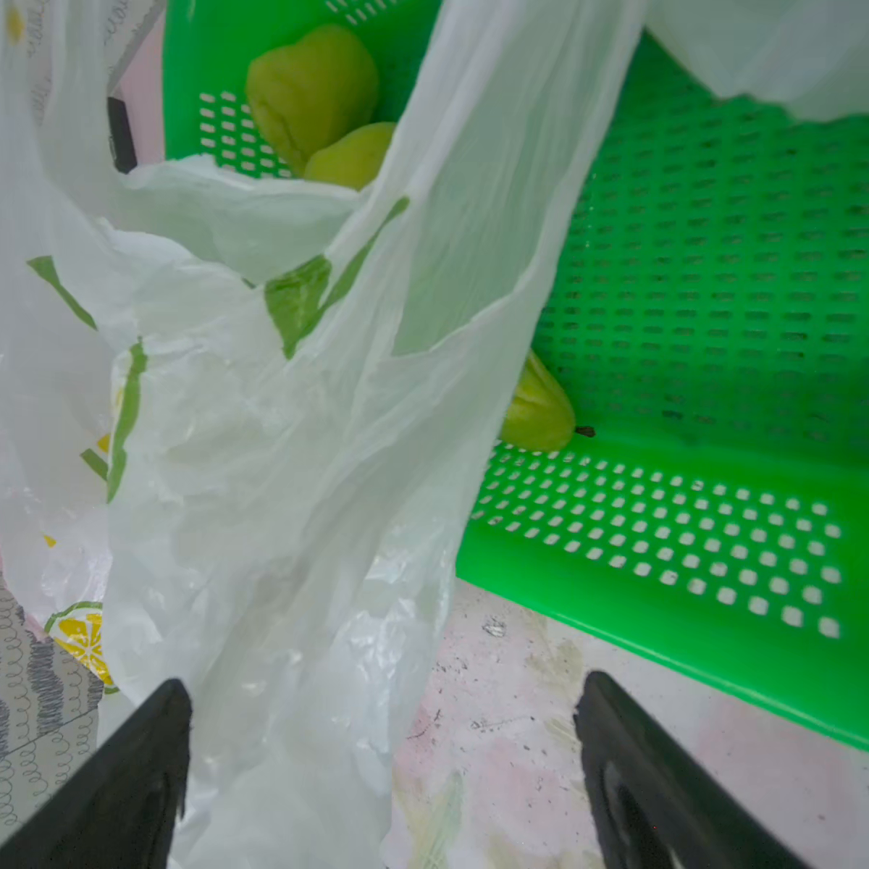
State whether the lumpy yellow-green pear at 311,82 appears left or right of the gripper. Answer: left
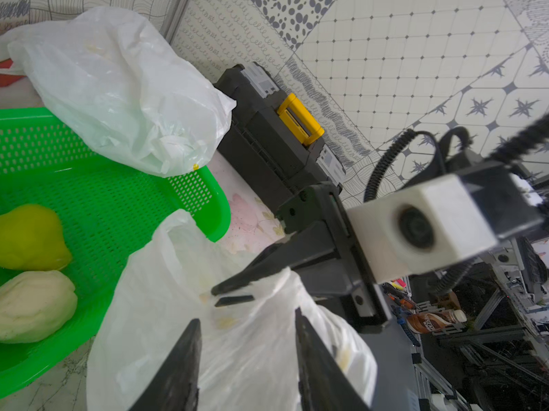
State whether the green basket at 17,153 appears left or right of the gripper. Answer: left
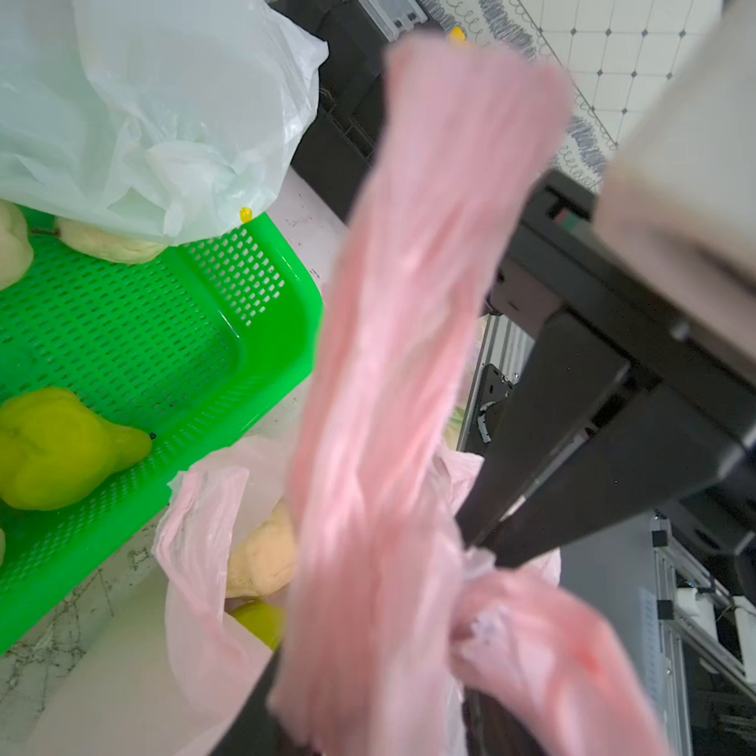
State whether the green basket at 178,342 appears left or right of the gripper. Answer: left
